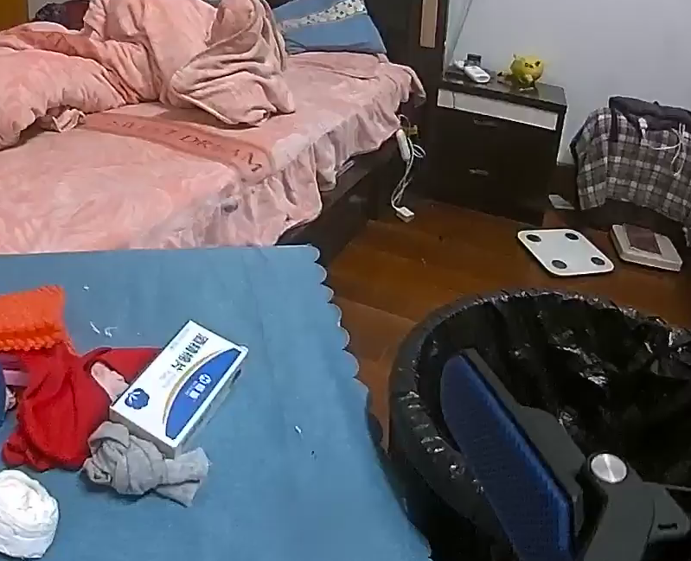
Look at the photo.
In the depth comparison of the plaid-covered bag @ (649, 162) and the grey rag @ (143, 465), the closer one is the grey rag.
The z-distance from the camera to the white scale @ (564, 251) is 175.5 cm.
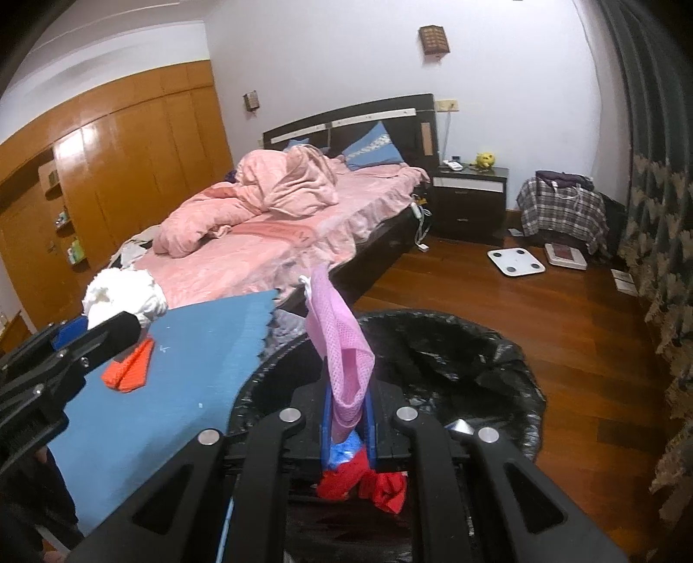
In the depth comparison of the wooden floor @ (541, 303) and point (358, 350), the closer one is point (358, 350).
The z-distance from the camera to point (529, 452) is 16.3 cm.
